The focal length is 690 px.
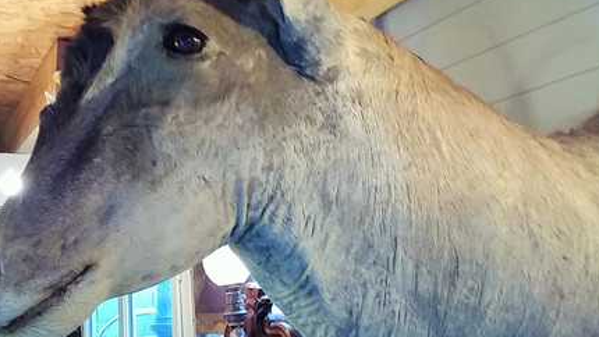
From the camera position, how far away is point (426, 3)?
125 centimetres

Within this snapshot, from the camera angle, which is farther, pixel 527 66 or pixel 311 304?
pixel 527 66

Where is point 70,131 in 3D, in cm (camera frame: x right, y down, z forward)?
(-21, -3, 61)

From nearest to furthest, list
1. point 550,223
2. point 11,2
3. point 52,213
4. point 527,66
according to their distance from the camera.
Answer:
point 52,213 < point 550,223 < point 527,66 < point 11,2

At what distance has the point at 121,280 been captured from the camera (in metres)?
0.58

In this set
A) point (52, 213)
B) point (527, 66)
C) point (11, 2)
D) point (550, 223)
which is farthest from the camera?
point (11, 2)

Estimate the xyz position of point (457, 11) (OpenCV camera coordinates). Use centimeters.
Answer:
(27, -27, 118)

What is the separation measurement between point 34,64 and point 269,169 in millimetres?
2155

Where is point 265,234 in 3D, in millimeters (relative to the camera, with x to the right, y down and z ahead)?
(-31, 60, 629)

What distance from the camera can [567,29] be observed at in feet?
3.29

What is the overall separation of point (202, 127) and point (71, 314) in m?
0.19

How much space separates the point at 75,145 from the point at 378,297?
299mm

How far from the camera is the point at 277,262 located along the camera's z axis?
25.1 inches

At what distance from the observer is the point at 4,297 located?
0.54 meters

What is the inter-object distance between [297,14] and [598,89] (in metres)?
0.53

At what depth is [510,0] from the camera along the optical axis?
109 centimetres

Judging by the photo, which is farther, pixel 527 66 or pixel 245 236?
pixel 527 66

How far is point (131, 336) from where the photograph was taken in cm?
382

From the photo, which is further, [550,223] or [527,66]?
[527,66]

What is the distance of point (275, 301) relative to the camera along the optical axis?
69 centimetres

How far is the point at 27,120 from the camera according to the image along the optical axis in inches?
109

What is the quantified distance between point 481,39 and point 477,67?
0.05 meters

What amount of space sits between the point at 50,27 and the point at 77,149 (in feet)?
5.60
